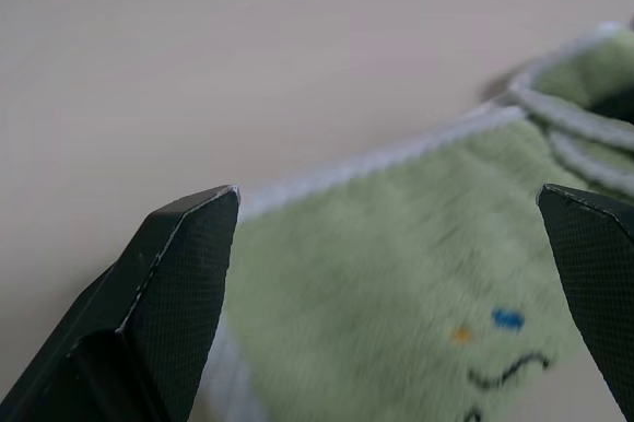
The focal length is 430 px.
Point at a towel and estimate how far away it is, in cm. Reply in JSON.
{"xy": [383, 267], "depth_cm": 15.7}
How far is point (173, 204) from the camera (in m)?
0.08
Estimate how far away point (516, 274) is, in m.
0.16
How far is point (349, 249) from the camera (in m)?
0.16
